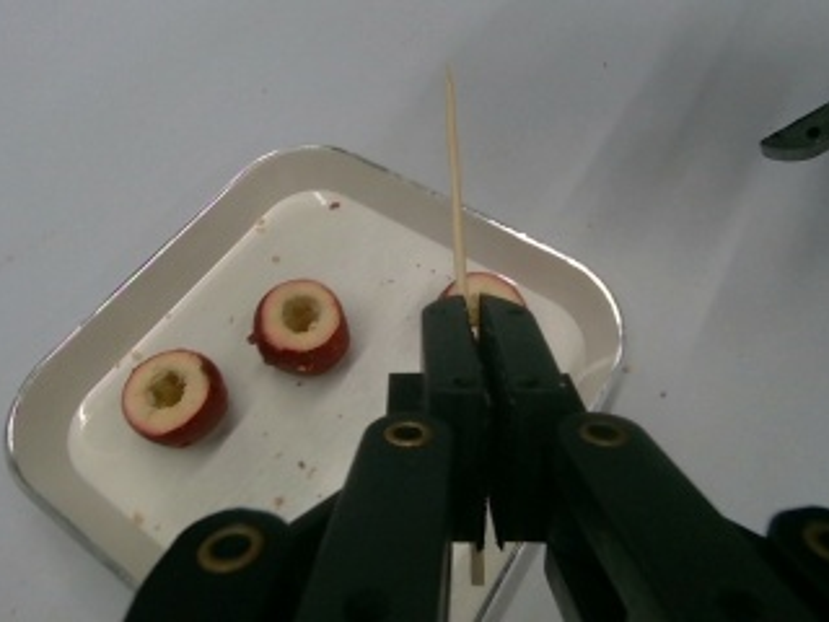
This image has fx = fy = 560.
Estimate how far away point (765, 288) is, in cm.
20.0
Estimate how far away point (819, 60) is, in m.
0.259
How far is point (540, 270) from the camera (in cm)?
19.4
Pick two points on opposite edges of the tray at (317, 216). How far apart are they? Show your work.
True size: about 15.2 cm
Edge pixels: (74, 536), (433, 191)
Apparent size = sqrt((433 - 74)^2 + (536 - 191)^2) = 498 px
